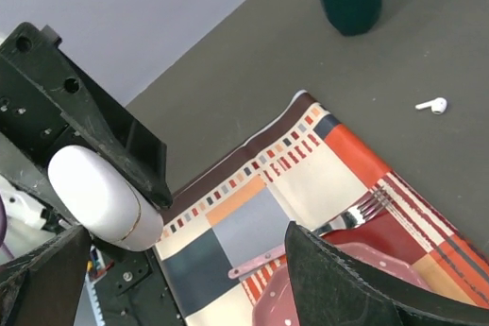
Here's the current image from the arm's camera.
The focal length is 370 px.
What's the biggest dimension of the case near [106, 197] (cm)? 5.7 cm
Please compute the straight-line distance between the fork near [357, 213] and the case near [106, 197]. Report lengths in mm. 369 mm
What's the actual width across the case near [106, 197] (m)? 0.024 m
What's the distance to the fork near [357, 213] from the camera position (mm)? 433 mm
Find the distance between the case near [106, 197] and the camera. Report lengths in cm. 14.0 cm
